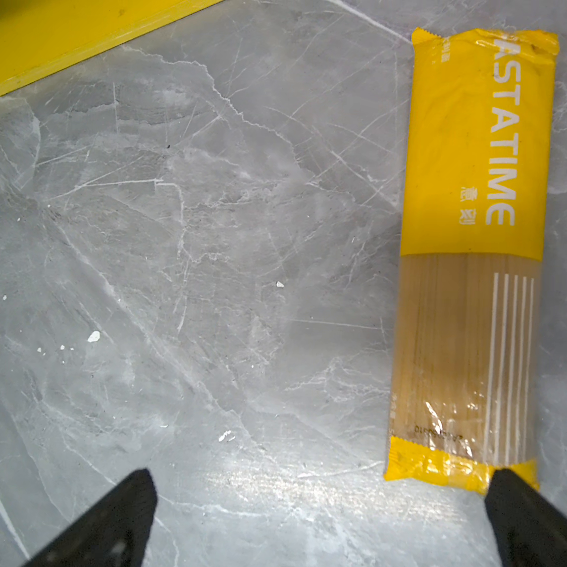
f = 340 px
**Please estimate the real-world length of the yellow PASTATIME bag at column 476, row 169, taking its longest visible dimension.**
25.8 centimeters, roughly.

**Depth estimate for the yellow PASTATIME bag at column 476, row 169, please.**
20.2 centimeters.

